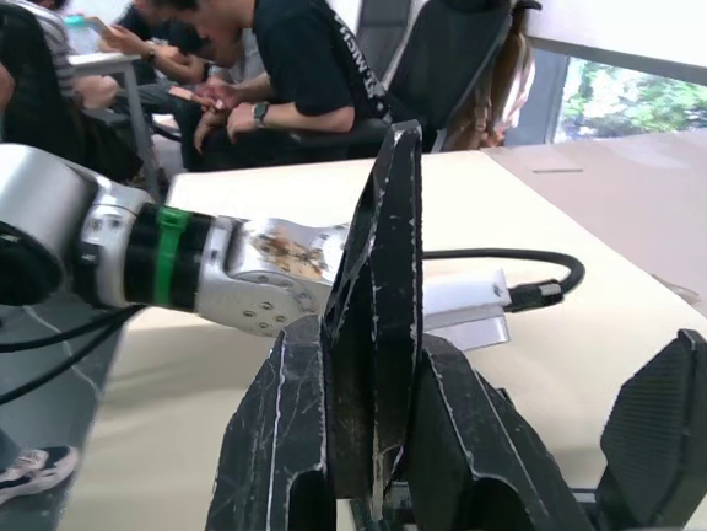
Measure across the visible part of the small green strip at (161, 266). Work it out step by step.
Actual span ≈ 4.8 cm
Endpoints: (154, 300), (174, 209)
Span in the image = √((174 - 154)² + (300 - 209)²) = 93 px
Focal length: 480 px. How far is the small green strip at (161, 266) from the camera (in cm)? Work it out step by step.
Depth = focal length · actual span / span in the image = 480 · 4.8 / 93 = 24.8 cm
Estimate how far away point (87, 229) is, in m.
0.24
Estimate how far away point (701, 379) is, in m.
0.11
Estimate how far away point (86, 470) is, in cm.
24.0
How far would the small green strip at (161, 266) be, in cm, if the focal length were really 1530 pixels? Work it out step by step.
Depth = focal length · actual span / span in the image = 1530 · 4.8 / 93 = 79.0 cm
